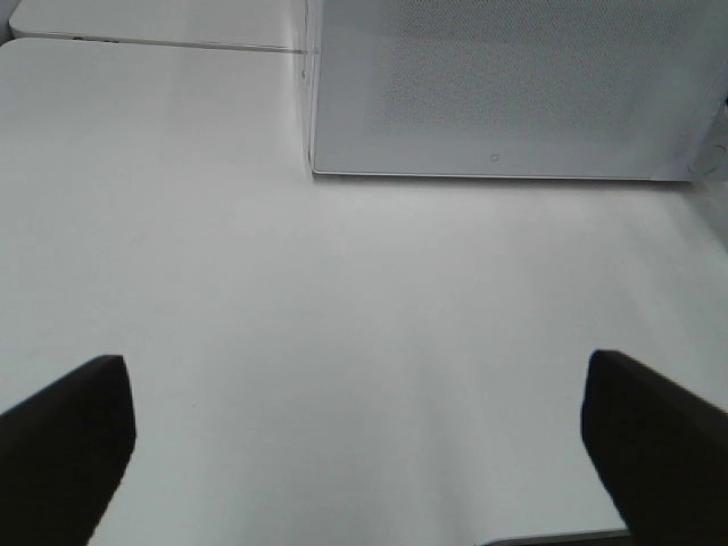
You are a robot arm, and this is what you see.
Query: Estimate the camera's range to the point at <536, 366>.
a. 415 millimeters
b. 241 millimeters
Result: a
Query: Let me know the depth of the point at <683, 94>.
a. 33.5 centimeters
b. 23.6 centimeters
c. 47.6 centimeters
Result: c
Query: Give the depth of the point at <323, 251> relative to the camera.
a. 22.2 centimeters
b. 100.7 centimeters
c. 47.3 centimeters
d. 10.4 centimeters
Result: c
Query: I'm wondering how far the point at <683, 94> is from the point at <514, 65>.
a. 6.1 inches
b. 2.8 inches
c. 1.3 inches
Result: a
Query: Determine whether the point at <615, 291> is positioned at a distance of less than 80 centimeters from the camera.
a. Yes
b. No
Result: a
